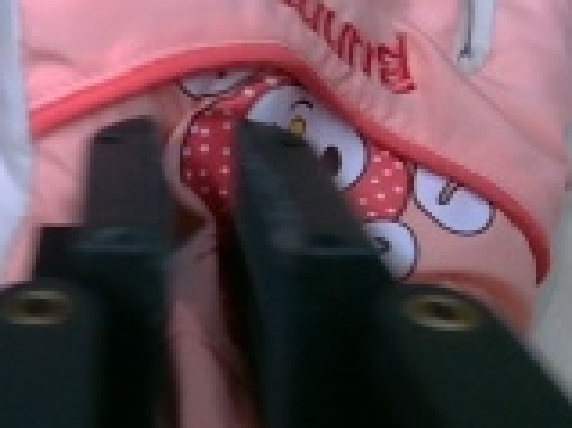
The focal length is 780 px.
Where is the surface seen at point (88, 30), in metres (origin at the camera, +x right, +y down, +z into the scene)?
(-0.026, -0.025, 0.101)

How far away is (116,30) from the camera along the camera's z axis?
0.334 feet

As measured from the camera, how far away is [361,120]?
114 millimetres

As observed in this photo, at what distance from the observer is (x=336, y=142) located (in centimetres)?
11.5

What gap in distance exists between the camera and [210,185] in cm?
10.3

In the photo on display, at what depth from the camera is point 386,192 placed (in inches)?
4.48

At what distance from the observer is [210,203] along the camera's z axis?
0.336 feet

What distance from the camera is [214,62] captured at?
0.339ft

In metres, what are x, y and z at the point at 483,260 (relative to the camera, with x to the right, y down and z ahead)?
(0.025, 0.006, 0.114)

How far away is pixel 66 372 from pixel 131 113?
0.051 meters

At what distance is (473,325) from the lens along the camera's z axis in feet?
0.235

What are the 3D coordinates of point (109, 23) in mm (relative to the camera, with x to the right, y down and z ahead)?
(-24, -26, 102)

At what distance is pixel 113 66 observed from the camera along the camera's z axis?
101 millimetres
